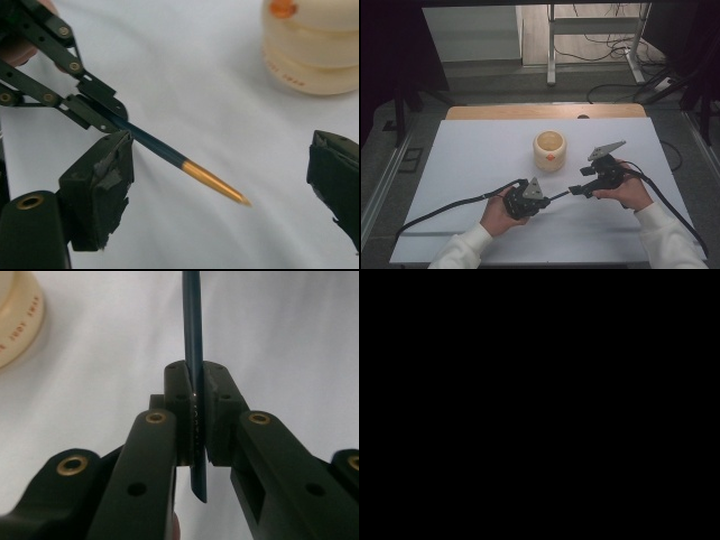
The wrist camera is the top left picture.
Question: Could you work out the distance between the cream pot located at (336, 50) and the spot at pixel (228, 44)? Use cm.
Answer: 12.2 cm.

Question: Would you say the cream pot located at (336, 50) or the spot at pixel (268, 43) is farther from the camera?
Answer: The spot at pixel (268, 43).

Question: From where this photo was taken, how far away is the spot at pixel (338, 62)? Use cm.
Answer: 15.4 cm.

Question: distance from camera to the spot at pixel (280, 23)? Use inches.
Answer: 6.2 in.

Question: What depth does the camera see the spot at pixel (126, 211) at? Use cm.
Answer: 20.4 cm.

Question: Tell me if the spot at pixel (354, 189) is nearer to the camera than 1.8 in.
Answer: No.

